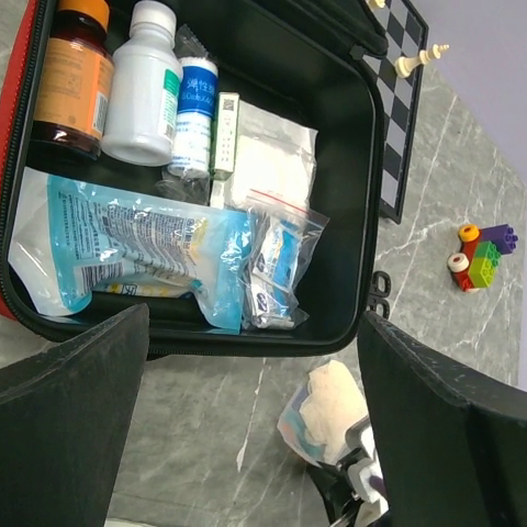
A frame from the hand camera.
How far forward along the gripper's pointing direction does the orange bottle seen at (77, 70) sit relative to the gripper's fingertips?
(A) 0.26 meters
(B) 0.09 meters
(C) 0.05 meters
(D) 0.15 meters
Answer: D
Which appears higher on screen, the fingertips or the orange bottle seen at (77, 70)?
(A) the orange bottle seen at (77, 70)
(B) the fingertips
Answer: A
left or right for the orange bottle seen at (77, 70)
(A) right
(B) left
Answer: B
